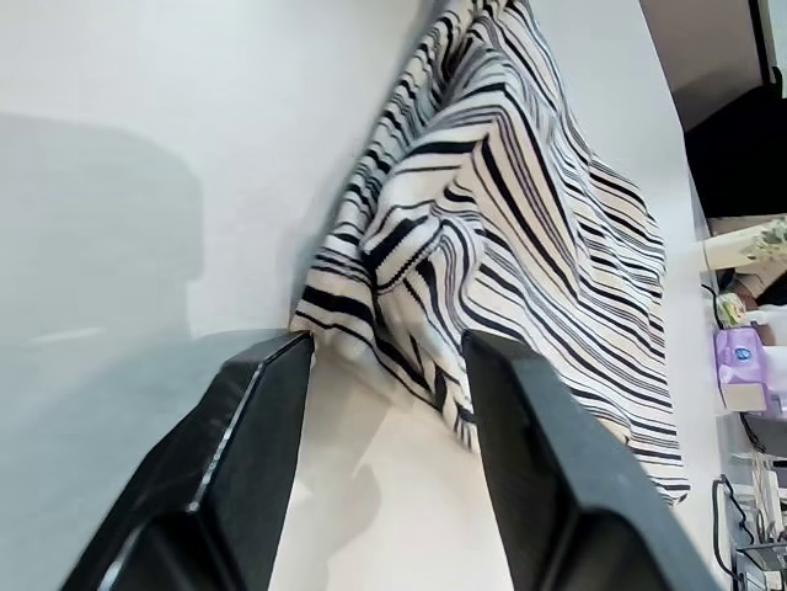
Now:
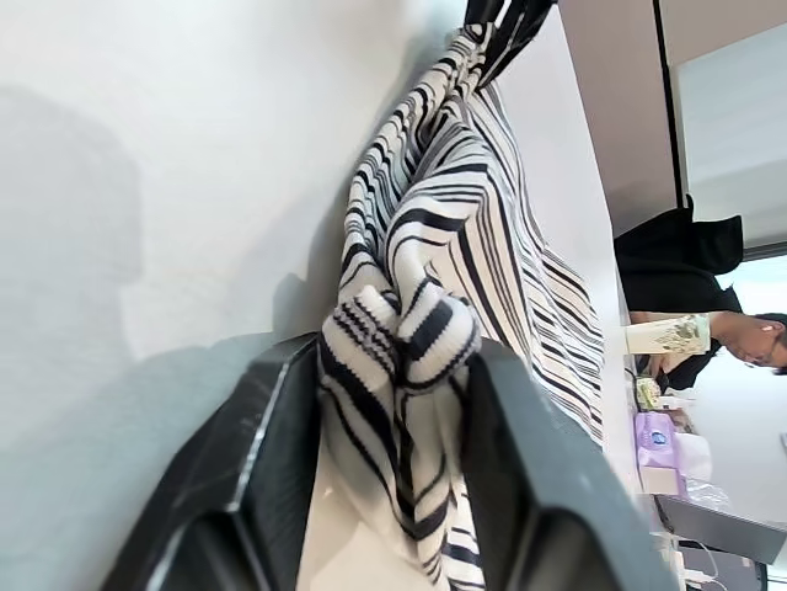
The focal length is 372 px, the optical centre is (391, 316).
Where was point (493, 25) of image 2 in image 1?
out of view
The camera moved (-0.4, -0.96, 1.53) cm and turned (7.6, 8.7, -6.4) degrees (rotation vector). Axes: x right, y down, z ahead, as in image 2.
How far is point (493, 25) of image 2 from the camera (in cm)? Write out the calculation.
Same point in image 1: out of view, so can't triangulate
Estimated depth ~ 18.4 cm
